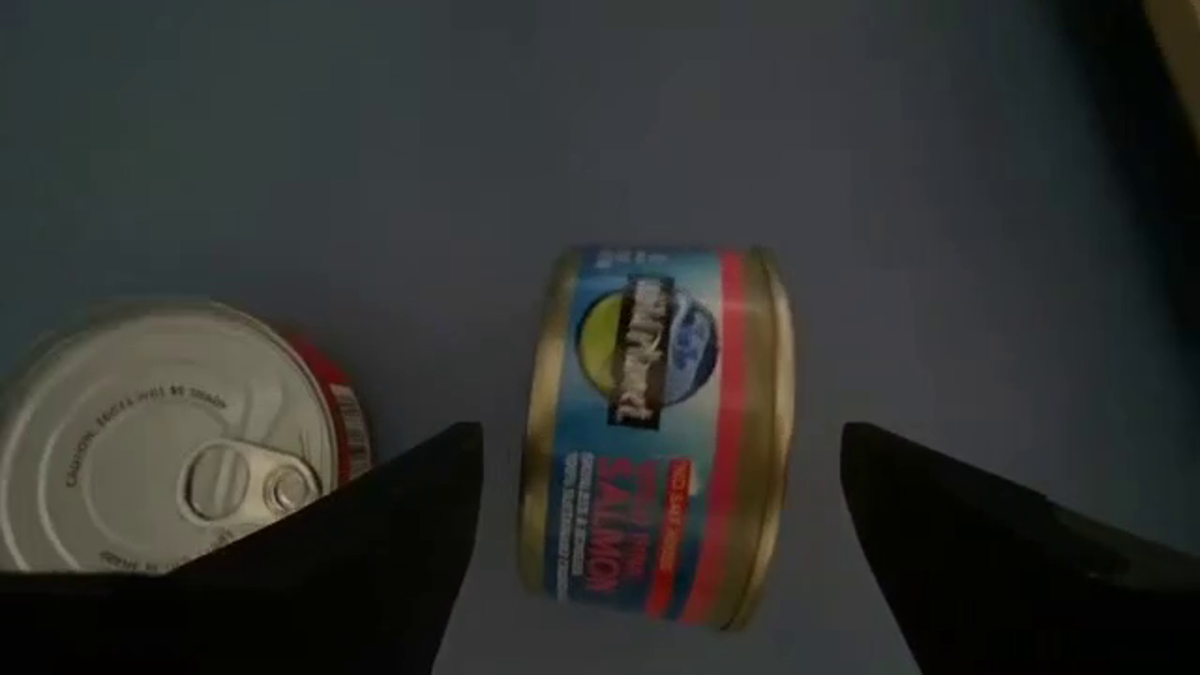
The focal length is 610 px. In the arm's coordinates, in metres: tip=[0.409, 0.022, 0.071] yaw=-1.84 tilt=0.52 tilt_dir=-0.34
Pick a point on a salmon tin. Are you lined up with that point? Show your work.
Salmon tin: at (655, 432)
Spot straight below the gripper: (664, 445)
Offset right in the picture: about -0.003 m
Offset up in the picture: about 0.002 m
Picture right, in the arm's axes = (cos(yaw), sin(yaw)) = (cos(-1.84), sin(-1.84)) = (-0.266, -0.964)
Picture up, in the arm's axes = (-sin(yaw), cos(yaw)) = (0.964, -0.266)
Move = offset right * picture right + offset up * picture up = -0.003 * (-0.266, -0.964) + 0.002 * (0.964, -0.266) = (0.003, 0.002) m
Target = tip + move = (0.409, 0.022) + (0.003, 0.002) = (0.412, 0.024) m
Length of the move = sqrt(0.003^2 + 0.002^2) = 0.004 m
Lined up (within 0.02 m)? 0.004 < 0.02, so yes
